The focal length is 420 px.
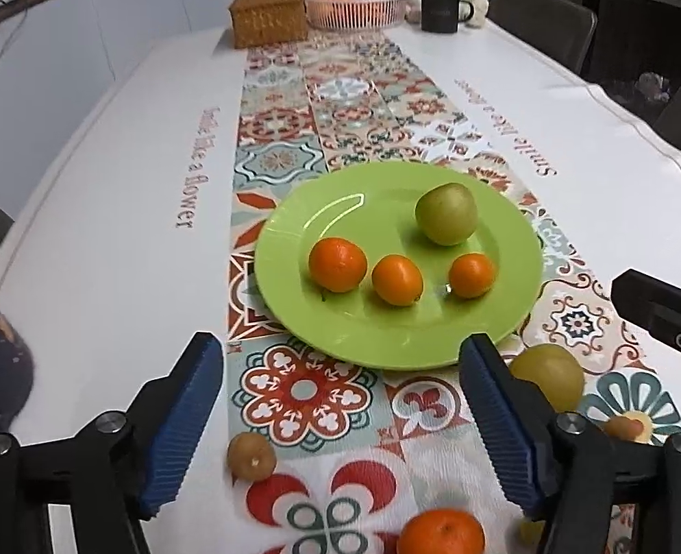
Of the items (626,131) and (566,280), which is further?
(626,131)

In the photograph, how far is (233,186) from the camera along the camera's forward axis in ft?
1.373

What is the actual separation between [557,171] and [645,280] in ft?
1.104

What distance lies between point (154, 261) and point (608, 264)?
398mm

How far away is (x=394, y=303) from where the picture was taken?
28.5cm

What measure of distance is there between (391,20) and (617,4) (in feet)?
5.049

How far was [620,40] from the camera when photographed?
1.526 meters

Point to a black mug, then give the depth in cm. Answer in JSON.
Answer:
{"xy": [439, 11], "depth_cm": 74.9}

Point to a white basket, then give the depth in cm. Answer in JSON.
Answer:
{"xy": [355, 6], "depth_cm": 77.8}

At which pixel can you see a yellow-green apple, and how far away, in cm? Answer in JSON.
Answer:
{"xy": [547, 376], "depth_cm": 20.5}

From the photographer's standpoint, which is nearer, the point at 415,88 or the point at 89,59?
the point at 415,88

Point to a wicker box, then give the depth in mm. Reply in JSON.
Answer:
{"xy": [268, 20], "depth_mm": 741}

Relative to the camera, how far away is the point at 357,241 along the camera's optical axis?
343 millimetres

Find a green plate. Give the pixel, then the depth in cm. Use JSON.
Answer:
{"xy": [509, 308], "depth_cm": 27.0}

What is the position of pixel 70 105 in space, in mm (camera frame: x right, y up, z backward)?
(-1021, 614, -1246)

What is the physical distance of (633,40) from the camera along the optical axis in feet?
5.030

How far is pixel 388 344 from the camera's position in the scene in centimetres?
26.2

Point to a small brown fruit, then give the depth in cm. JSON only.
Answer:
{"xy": [251, 457], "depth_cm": 20.8}

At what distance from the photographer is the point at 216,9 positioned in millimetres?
1562

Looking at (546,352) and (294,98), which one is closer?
(546,352)

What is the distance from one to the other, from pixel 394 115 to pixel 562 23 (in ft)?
1.697

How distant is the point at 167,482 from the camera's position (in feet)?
0.250

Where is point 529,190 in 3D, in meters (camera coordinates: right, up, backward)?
(0.190, 0.083, -0.386)
